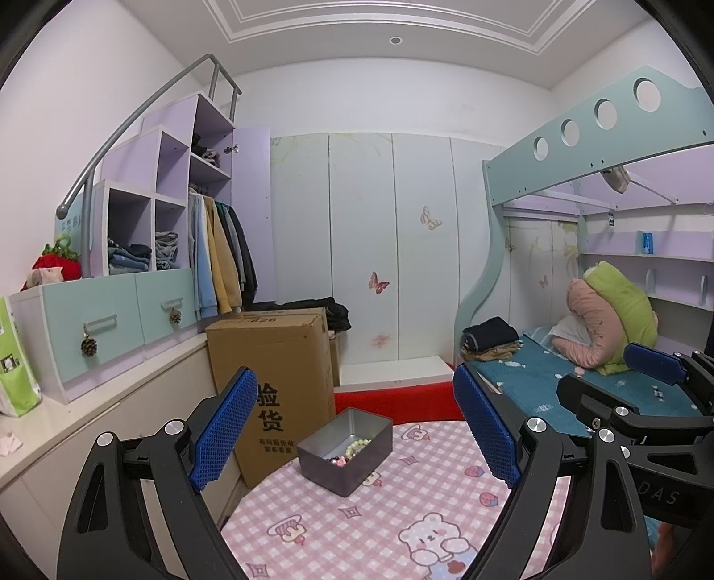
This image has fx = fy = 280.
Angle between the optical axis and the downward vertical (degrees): 84
